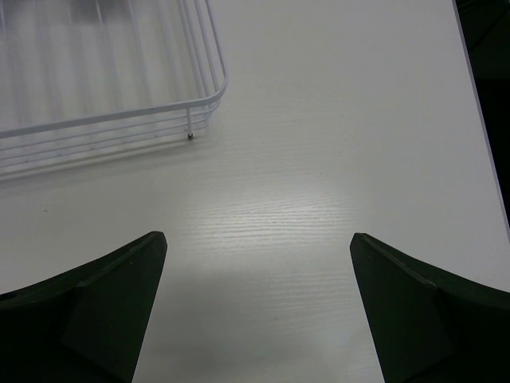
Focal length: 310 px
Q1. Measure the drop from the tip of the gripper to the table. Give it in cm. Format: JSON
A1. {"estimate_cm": 17.2}

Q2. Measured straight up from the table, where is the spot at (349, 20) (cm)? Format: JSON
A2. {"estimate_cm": 0.0}

